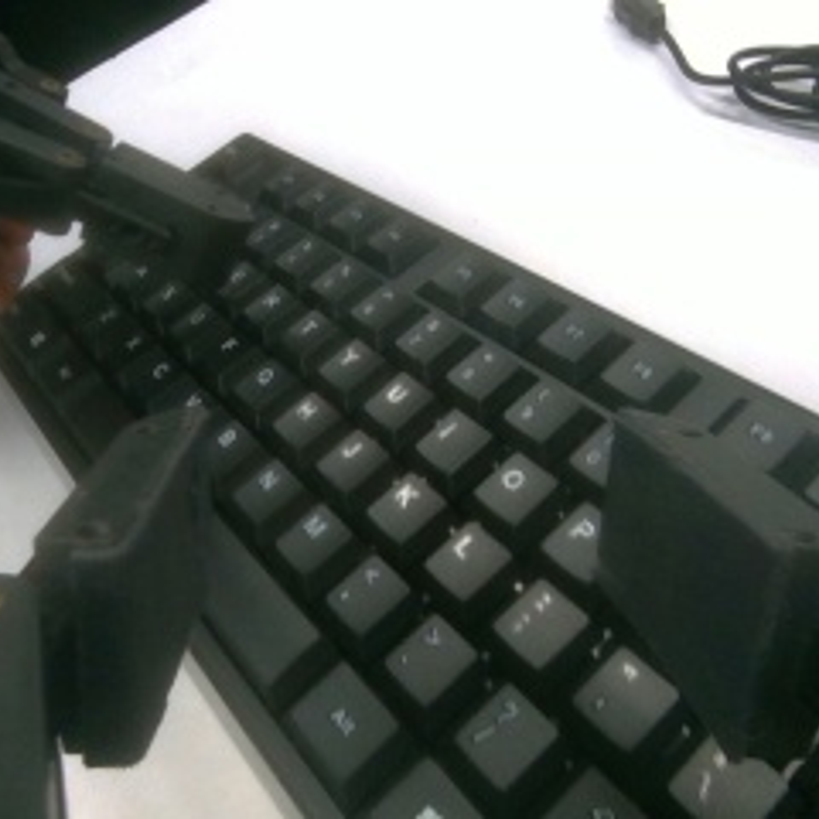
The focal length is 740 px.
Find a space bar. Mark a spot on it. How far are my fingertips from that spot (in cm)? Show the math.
Where the fingertips would meet: at (398, 453), depth ≈ 11.2 cm
Space bar: at (267, 636), depth ≈ 15.3 cm
Forward = object depth - fingertip depth = 15.3 - 11.2 = 4.1 cm
Right of the fingertips ≈ -2.4 cm
Down from the fingertips ≈ 4.0 cm
Straight-line distance = sqrt(forward^2 + right^2 + down^2) = sqrt(4.1^2 + (-2.4)^2 + 4.0^2) = 6.2 cm
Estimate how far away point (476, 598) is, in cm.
14.5
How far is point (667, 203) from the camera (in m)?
0.23
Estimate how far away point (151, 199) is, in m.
0.19
